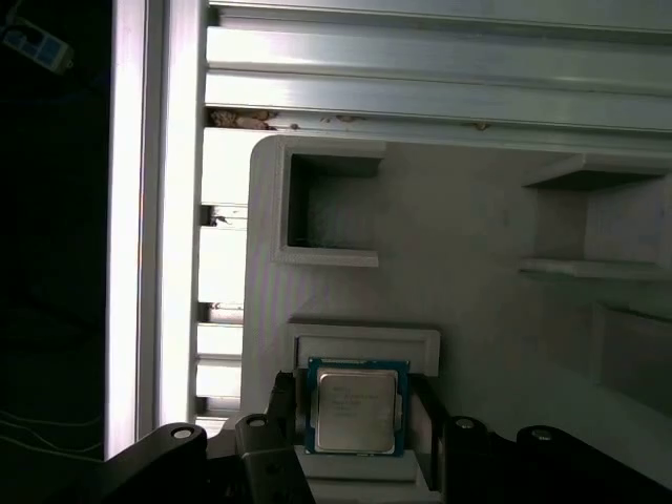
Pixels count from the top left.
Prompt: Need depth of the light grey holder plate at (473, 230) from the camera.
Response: 16.5 cm

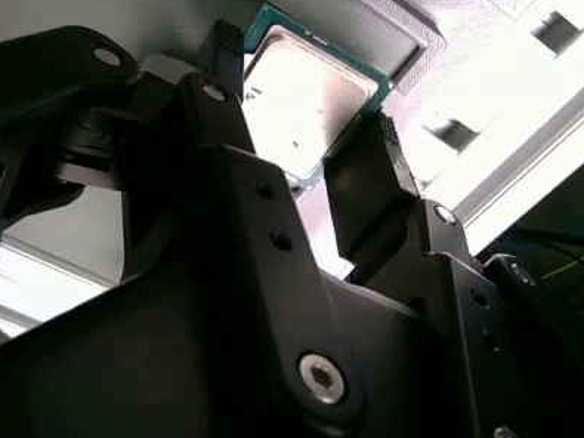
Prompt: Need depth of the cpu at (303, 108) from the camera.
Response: 15.2 cm

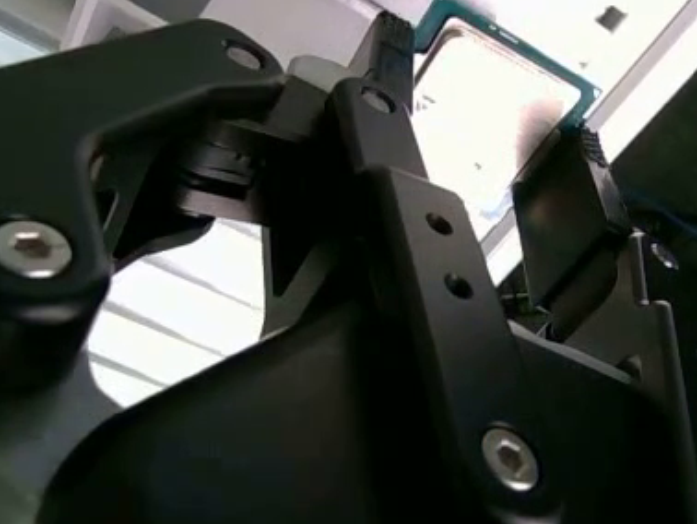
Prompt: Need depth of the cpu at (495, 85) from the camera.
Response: 14.3 cm

